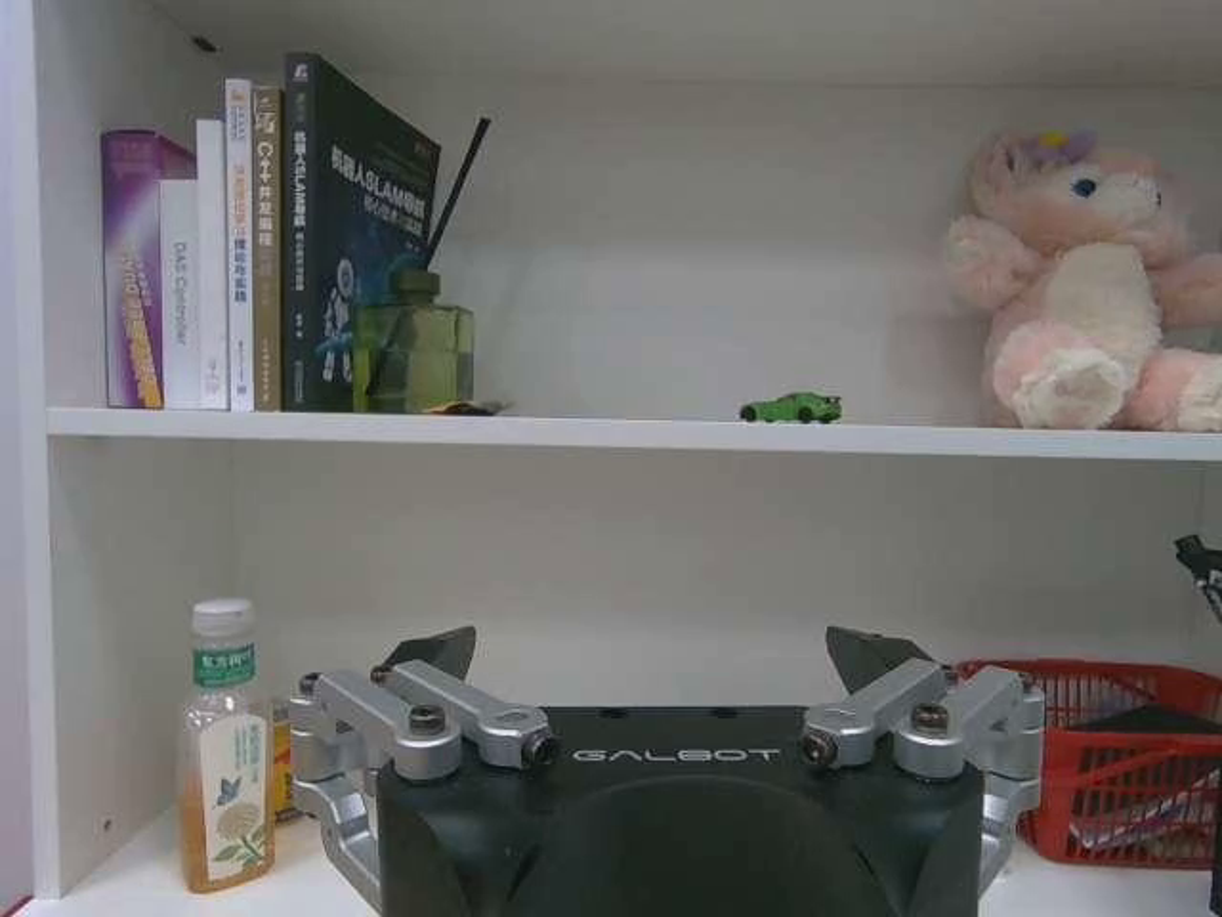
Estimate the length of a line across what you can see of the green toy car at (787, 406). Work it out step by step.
Actual size ≈ 7.9 cm
Endpoints: (741, 406), (841, 406)
Apparent size = 841 - 741 = 100 px
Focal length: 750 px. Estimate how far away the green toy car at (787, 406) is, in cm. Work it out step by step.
Depth = focal length · actual size / apparent size = 750 · 7.9 / 100 = 59.2 cm
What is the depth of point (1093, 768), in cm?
57.7
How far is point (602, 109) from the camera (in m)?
0.72
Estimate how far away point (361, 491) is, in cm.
75.0
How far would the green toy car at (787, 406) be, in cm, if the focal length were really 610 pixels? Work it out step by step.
Depth = focal length · actual size / apparent size = 610 · 7.9 / 100 = 48.2 cm
